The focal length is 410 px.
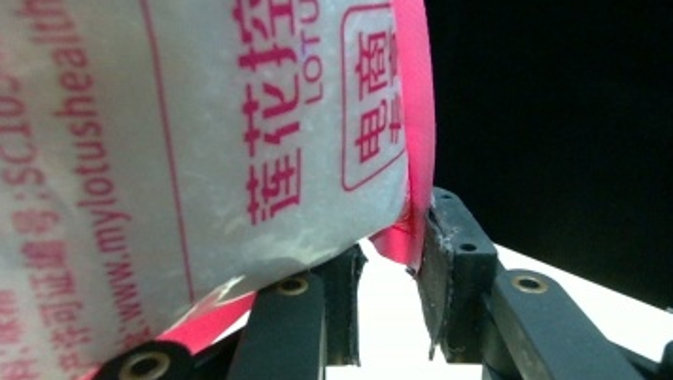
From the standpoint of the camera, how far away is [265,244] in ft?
0.220

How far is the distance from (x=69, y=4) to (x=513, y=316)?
6.8cm

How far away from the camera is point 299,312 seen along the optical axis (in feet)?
0.210

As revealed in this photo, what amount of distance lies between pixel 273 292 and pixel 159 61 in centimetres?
4.1

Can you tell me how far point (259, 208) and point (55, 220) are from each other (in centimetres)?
2.6

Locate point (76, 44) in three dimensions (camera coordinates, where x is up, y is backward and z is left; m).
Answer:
(0.015, -0.042, 0.026)

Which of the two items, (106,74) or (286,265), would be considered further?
(286,265)

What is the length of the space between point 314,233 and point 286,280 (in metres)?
0.010

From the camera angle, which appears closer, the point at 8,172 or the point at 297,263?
the point at 8,172

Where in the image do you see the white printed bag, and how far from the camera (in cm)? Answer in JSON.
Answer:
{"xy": [140, 106], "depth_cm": 4.7}

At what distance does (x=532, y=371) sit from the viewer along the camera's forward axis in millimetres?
55

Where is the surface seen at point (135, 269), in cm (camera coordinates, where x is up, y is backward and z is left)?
(-1.1, -5.6, 2.7)

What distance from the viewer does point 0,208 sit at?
0.046 m

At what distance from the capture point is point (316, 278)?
0.239 feet

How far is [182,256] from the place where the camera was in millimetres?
59

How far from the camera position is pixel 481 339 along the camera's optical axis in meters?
0.076

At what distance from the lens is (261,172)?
0.198 feet

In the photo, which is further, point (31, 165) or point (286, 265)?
point (286, 265)
